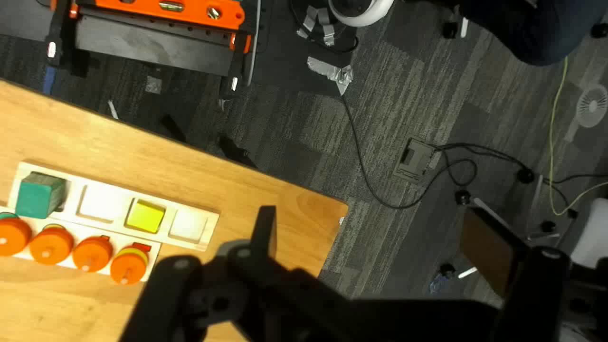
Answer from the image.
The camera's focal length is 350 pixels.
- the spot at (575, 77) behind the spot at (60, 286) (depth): 1.30 m.
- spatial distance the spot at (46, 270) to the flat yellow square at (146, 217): 0.13 m.
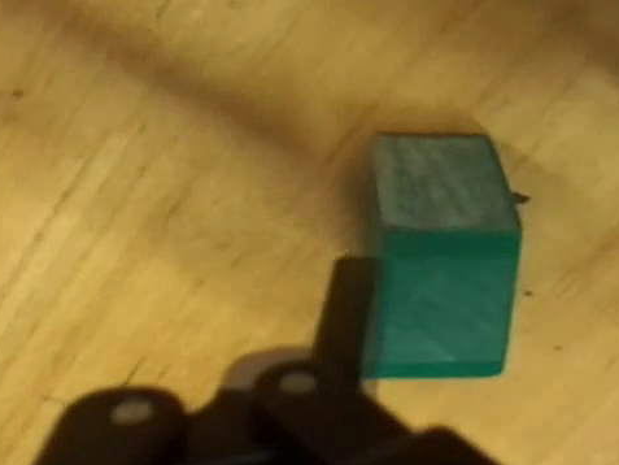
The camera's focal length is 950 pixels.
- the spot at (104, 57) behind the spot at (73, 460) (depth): 0.09 m.
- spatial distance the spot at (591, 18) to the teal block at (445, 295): 0.07 m.
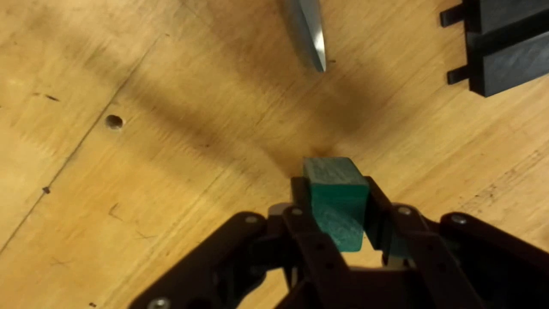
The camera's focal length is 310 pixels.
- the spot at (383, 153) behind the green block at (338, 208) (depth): 0.05 m.
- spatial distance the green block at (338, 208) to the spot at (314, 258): 0.07 m.
